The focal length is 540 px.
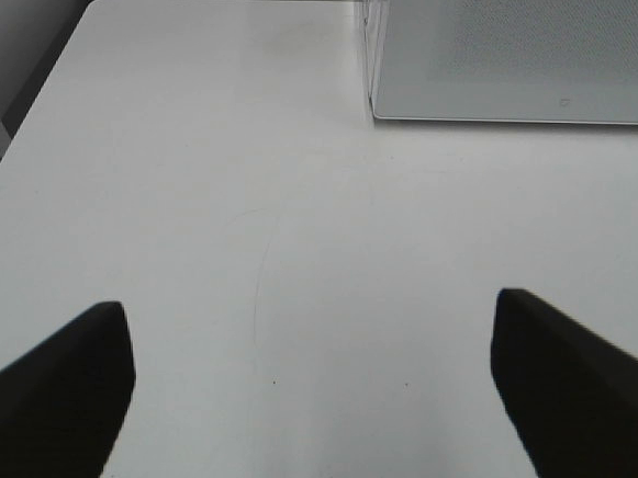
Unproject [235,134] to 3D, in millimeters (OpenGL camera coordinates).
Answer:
(-84, 105, -536)

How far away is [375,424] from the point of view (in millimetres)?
363

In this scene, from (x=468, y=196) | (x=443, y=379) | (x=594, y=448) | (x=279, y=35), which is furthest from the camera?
(x=279, y=35)

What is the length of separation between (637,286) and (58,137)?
20.95 inches

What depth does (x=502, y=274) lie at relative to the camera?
0.44 metres

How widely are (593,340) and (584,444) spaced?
0.70 inches

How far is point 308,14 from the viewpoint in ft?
2.22

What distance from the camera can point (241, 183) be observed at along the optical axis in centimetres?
49.4

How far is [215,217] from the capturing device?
0.47 metres

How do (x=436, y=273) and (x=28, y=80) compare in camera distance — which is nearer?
(x=436, y=273)

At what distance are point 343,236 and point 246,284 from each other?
3.61 inches

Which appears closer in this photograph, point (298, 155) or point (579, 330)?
point (579, 330)

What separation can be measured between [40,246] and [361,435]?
298 mm

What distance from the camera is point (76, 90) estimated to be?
22.69 inches

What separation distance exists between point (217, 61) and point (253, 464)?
1.446ft

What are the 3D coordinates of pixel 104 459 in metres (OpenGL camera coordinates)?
(-0.042, -0.043, -0.110)

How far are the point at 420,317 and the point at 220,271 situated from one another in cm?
16.0

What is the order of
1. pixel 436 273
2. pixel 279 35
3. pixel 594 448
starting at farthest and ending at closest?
pixel 279 35 → pixel 436 273 → pixel 594 448

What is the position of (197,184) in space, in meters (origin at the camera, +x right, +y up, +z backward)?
(-0.112, 0.050, -0.493)

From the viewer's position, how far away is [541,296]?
16.75 inches

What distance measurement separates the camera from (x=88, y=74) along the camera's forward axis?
0.59 m

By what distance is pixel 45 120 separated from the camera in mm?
547

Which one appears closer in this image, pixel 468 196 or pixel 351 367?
pixel 351 367
